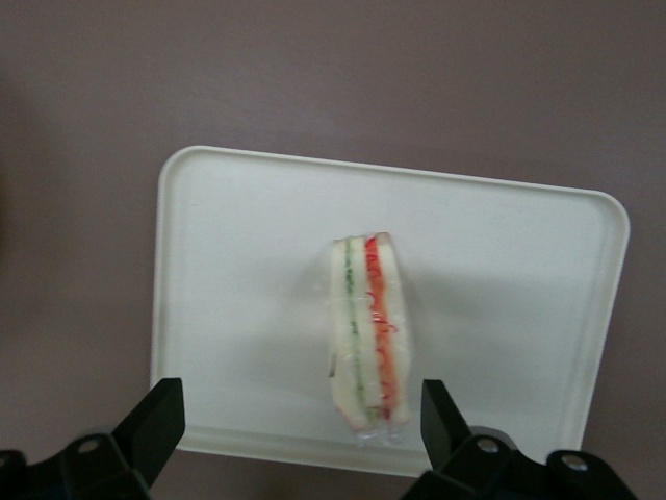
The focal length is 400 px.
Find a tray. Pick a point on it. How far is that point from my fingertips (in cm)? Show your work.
Where the fingertips would meet: at (305, 384), depth: about 16.3 cm
Tray: at (512, 265), depth: about 33.8 cm
Forward = object depth - fingertip depth = 33.8 - 16.3 = 17.5 cm
Right of the fingertips: about 16.1 cm
Down from the fingertips: about -4.4 cm
Straight-line distance = sqrt(forward^2 + right^2 + down^2) = sqrt(17.5^2 + 16.1^2 + (-4.4)^2) = 24.2 cm
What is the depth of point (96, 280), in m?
0.350
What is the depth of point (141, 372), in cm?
36.2
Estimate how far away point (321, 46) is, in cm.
31.6
